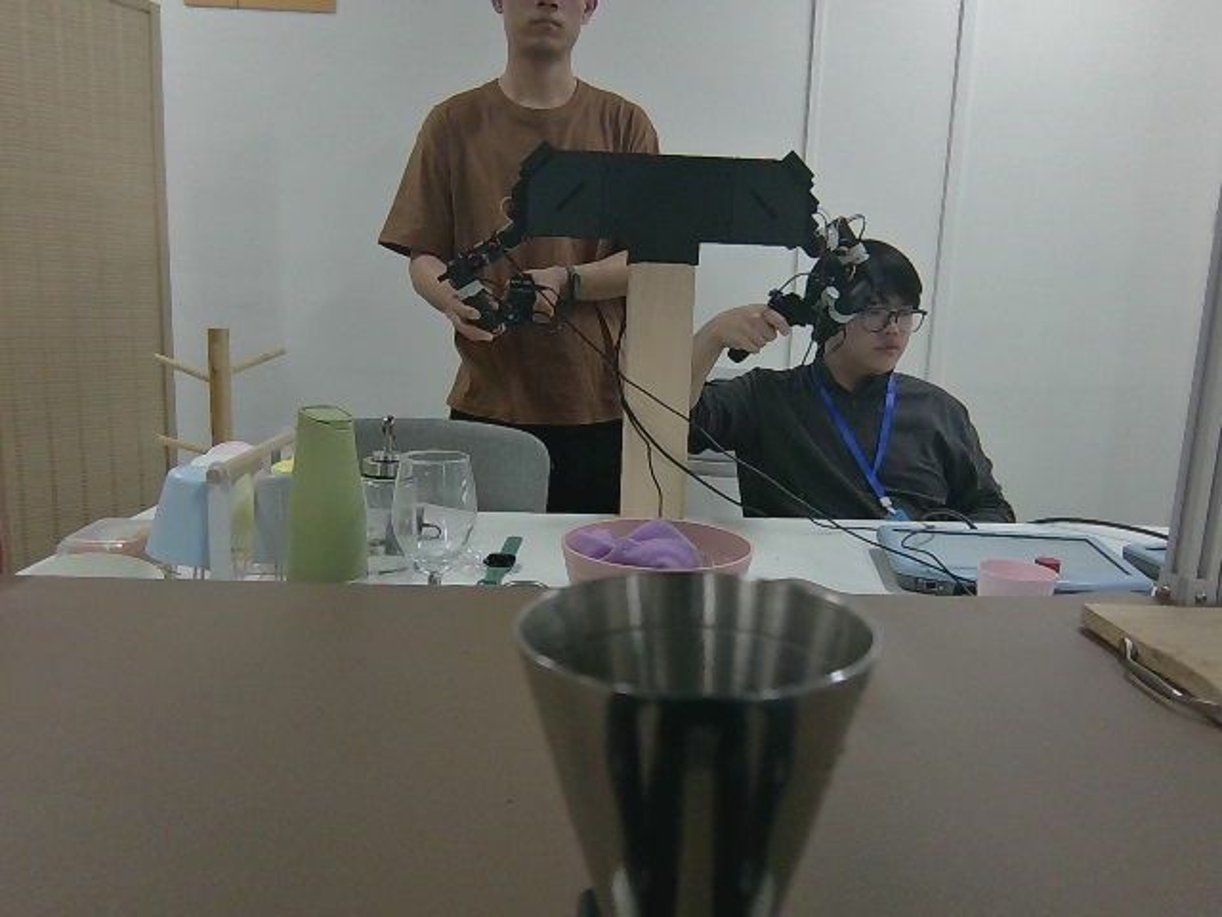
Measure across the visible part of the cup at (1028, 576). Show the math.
True span ≈ 8.1 cm
Edges: (978, 576), (1058, 576)
Apparent span = 1058 − 978 = 80 px
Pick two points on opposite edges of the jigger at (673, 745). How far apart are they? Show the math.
True span ≈ 5.8 cm
Edges: (550, 745), (841, 745)
Apparent span = 841 − 550 = 291 px
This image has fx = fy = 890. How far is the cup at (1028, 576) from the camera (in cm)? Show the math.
Depth = focal length × true span / apparent span = 890 × 8.1 / 80 = 90.1 cm
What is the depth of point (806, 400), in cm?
170.8
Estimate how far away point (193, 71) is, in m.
2.353
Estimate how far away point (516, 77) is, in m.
1.592
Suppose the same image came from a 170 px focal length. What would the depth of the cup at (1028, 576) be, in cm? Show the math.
Depth = focal length × true span / apparent span = 170 × 8.1 / 80 = 17.2 cm
